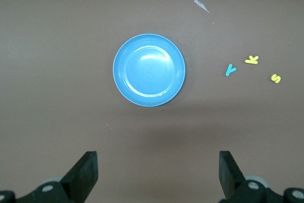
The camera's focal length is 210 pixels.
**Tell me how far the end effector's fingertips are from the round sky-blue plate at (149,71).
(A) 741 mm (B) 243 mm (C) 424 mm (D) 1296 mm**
C

